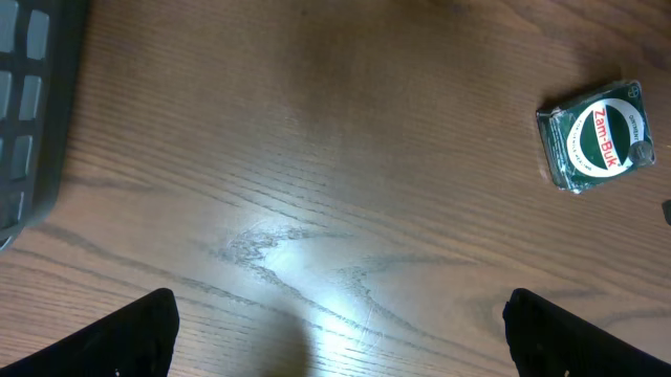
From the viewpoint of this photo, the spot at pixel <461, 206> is 26.6 centimetres away.
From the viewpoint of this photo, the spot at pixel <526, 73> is 25.1 centimetres away.
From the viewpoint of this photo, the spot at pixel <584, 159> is 23.8 centimetres away.
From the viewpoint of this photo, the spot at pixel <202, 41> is 23.8 centimetres away.
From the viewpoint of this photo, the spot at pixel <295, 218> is 26.1 centimetres away.
